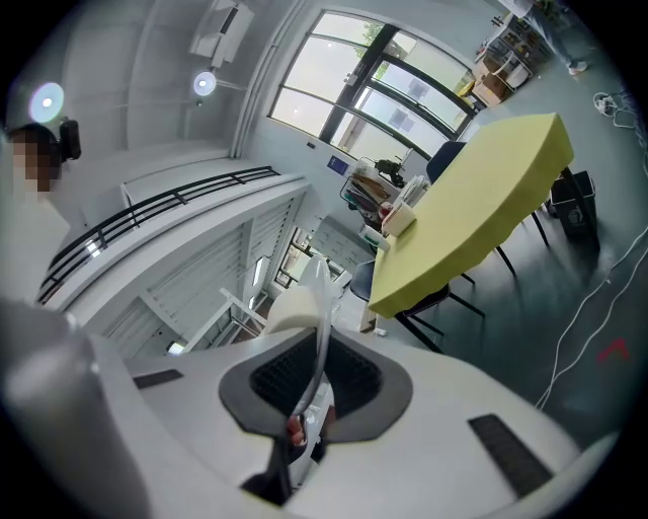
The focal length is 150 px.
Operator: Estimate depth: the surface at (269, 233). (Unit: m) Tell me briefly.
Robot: I'd estimate 4.1 m.
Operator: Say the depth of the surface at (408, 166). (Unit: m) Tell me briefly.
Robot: Close to 2.5 m.
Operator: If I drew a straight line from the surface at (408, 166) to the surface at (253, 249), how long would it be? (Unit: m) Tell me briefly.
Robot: 4.0 m or so.
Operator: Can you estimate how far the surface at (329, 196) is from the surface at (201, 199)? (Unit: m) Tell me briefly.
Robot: Approximately 2.9 m.
